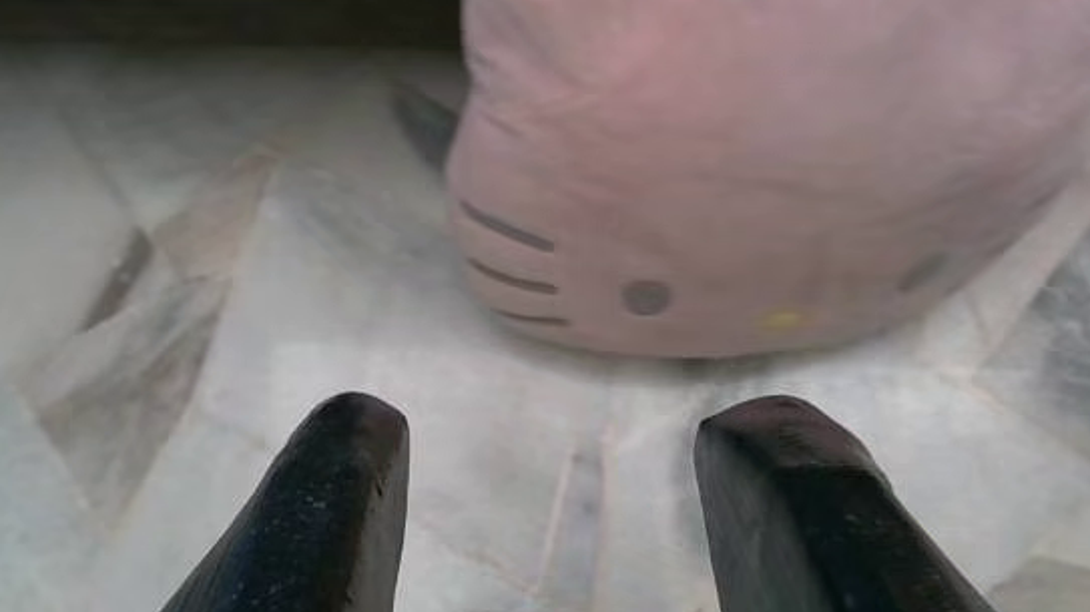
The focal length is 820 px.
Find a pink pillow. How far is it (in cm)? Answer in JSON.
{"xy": [773, 125], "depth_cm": 42.5}
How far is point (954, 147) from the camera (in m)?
0.44
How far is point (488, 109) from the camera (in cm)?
45.7
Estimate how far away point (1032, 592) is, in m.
0.62
